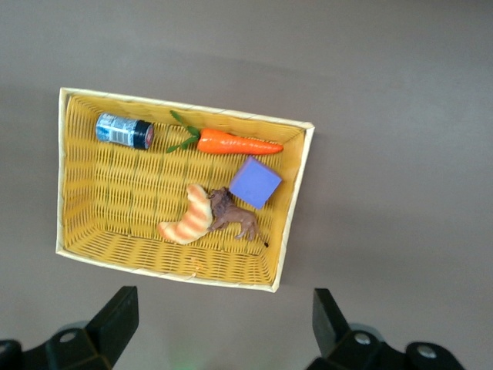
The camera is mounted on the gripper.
**Question:** The camera defines the axes x right, y down, z forward. What's the position of the carrot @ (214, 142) relative to it in inches?
**Answer:** -2.2, -2.9, 19.4

